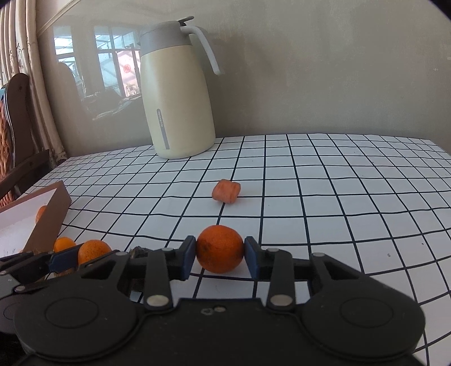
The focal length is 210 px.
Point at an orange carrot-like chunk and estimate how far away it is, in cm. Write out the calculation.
Pixel: (226, 191)
Edges: (214, 187), (238, 195)
Size in pixels = √((238 - 214)² + (195 - 187)²) = 25 px
True size ≈ 2.9 cm
Depth = focal length × true size / size in pixels = 210 × 2.9 / 25 = 24.4 cm
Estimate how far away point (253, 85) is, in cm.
41.8
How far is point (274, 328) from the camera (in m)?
0.045
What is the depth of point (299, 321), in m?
0.047
